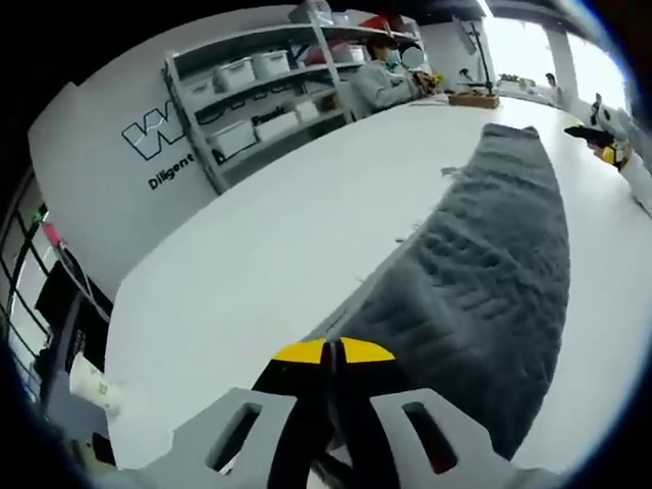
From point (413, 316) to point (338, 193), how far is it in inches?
10.02

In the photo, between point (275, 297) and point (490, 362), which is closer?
point (490, 362)

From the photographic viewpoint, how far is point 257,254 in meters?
0.29

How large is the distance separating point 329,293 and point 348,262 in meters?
0.04

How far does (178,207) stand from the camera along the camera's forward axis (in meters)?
1.80

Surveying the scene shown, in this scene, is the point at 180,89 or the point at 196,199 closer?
the point at 180,89

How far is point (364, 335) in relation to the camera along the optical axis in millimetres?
138

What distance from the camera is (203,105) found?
3.953ft

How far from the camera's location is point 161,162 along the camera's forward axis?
4.978 feet

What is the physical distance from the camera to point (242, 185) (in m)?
0.60

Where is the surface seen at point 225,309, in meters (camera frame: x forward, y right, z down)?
(0.221, -0.121, 0.075)

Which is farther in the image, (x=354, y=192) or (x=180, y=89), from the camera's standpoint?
(x=180, y=89)

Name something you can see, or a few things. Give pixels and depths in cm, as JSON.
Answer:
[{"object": "white bench", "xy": [265, 245], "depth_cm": 29.7}, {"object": "grey towel", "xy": [489, 275], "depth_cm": 13.8}, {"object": "seated person", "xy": [382, 82], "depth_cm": 107.3}]

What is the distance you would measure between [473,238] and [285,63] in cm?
216.6

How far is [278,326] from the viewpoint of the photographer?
0.18m

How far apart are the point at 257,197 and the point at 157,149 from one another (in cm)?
197.3

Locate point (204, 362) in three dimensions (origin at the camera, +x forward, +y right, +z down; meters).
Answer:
(0.170, -0.130, 0.121)

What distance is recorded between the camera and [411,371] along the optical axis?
0.11m
